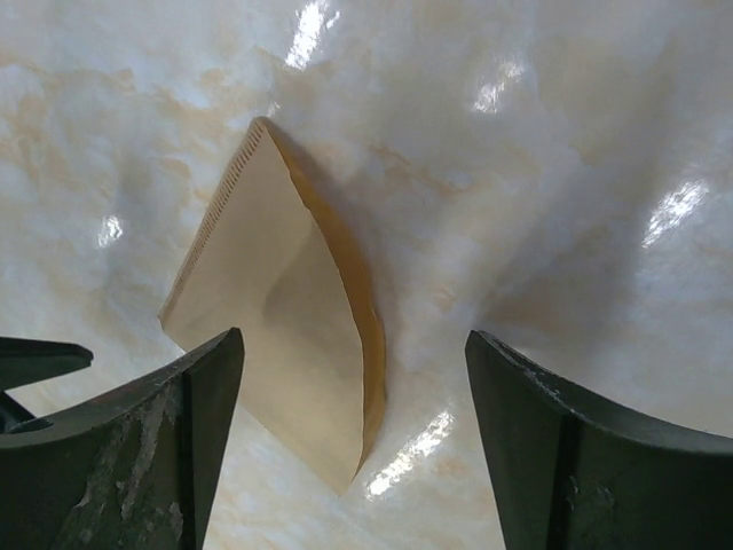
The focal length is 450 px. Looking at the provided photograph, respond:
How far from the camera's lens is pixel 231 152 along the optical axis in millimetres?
157

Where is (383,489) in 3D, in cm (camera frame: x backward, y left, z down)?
(-20.4, -0.8, 9.6)

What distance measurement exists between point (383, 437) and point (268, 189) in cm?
11.2

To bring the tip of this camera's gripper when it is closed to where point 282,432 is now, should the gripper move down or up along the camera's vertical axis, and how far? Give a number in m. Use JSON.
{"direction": "down", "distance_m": 0.046}

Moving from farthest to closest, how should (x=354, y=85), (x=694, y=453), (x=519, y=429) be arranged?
(x=354, y=85) → (x=519, y=429) → (x=694, y=453)

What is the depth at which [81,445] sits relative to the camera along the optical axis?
62mm

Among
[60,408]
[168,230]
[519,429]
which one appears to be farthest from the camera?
[60,408]

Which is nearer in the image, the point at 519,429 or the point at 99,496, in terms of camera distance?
the point at 99,496

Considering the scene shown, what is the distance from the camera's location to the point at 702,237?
0.374 feet

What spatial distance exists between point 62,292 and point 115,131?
109 mm

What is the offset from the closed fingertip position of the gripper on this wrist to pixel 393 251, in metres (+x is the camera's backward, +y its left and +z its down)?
(-0.001, -0.013, -0.029)

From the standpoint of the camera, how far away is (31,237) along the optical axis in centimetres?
22.4

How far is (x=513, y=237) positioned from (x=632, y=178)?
0.111ft

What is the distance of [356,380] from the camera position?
151 mm

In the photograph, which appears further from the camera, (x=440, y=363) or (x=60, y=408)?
(x=60, y=408)

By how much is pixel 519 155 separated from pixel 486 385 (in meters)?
0.07

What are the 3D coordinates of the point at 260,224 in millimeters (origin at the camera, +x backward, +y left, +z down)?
(-153, 36, -19)

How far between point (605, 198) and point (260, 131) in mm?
106

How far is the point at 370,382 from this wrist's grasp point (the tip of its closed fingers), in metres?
0.02

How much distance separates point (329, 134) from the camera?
5.54 inches

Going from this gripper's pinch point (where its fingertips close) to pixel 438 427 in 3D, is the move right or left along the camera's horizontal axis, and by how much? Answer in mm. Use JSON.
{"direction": "right", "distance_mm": 32}

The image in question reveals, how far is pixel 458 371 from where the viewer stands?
0.526 feet

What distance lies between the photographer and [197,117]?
15.6 cm

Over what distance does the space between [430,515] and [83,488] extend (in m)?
0.17

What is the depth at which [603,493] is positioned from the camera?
0.07 m

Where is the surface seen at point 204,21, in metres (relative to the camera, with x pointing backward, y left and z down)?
(-0.140, 0.051, -0.081)

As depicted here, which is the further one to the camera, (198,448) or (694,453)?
(198,448)
